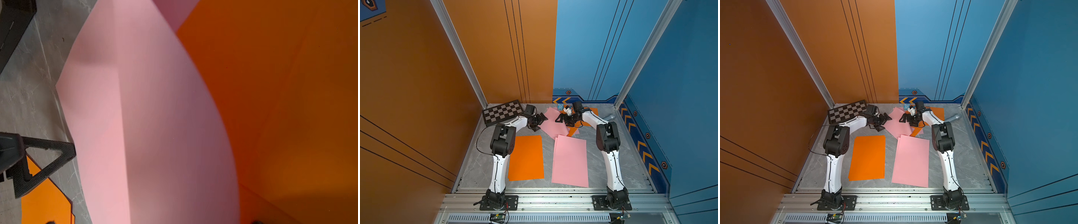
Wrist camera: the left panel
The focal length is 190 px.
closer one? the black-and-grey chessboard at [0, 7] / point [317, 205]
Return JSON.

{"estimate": "point [317, 205]"}

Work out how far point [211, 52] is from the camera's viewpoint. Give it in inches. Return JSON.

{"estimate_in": 4.5}

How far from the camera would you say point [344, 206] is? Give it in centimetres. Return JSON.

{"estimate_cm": 8.4}

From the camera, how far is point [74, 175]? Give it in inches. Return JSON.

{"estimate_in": 8.3}

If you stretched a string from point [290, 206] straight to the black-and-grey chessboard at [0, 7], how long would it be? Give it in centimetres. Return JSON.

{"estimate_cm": 37.5}

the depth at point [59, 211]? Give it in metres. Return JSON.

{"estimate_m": 0.236}

